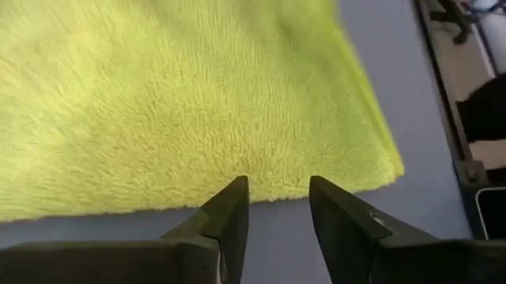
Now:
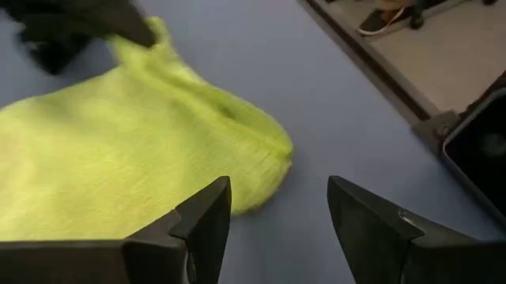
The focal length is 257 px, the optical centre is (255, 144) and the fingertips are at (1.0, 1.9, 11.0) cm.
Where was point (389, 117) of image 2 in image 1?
[442, 148]
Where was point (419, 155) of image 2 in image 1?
[450, 189]
